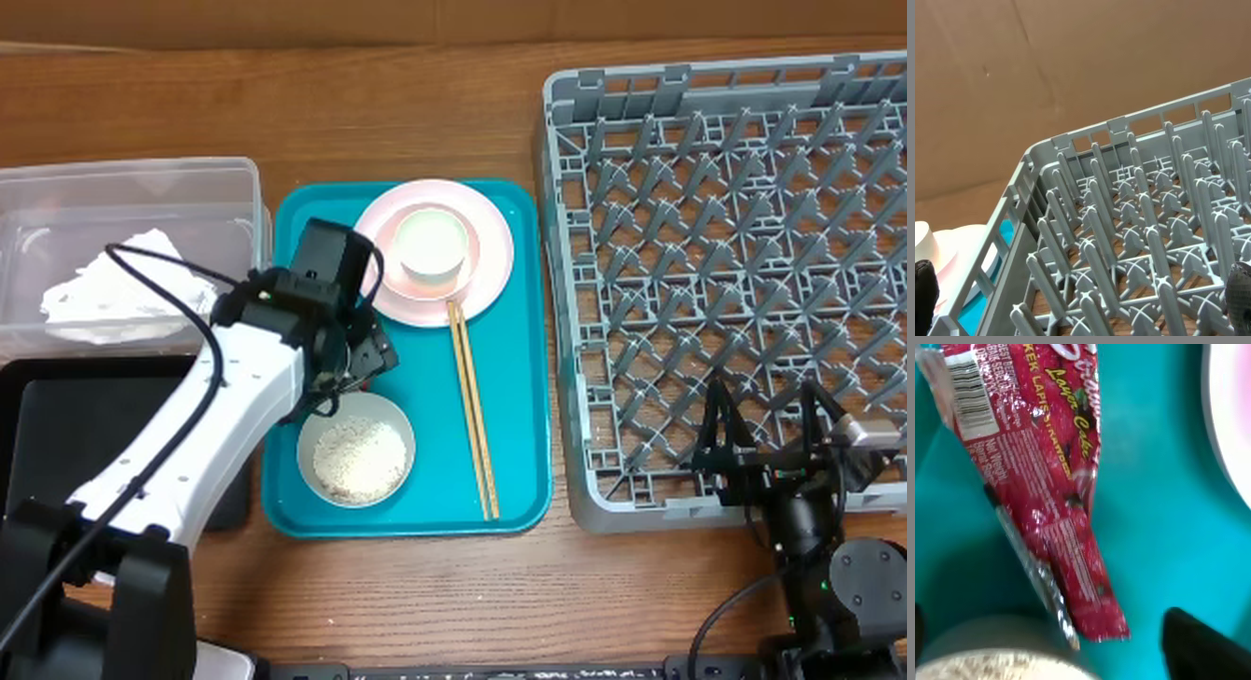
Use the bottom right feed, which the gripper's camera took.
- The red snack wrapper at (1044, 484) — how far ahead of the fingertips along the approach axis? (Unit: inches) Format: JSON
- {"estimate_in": 1.3}
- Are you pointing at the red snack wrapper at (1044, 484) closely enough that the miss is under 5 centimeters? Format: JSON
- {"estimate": true}
